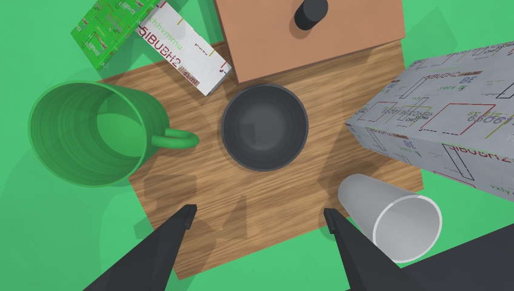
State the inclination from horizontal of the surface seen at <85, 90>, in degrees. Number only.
88
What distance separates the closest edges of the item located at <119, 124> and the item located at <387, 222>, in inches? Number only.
7.7
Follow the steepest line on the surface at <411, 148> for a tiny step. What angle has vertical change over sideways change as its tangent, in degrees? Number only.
90
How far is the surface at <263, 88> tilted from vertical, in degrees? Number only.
32
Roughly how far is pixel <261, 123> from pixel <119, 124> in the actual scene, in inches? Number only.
6.7
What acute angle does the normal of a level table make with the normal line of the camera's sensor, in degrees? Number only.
14
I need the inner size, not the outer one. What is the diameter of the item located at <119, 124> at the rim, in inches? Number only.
3.4
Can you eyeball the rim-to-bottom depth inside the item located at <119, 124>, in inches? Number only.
3.4
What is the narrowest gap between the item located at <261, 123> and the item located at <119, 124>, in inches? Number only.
1.0
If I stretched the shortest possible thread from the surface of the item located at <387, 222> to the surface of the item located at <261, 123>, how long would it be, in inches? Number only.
3.4
